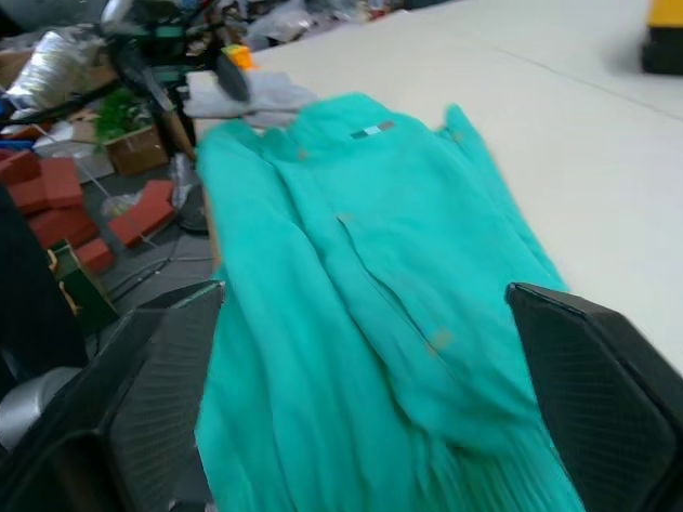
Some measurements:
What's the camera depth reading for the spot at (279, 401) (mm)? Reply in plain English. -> The estimated depth of the spot at (279, 401) from the camera is 167mm.
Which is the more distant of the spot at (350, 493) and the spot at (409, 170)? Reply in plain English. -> Comparing the spot at (350, 493) with the spot at (409, 170), the object at greater depth is the spot at (409, 170).
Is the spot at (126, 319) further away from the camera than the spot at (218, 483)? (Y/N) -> N
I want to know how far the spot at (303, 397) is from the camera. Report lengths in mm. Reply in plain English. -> Seen from the camera, the spot at (303, 397) lies at a depth of 168mm.
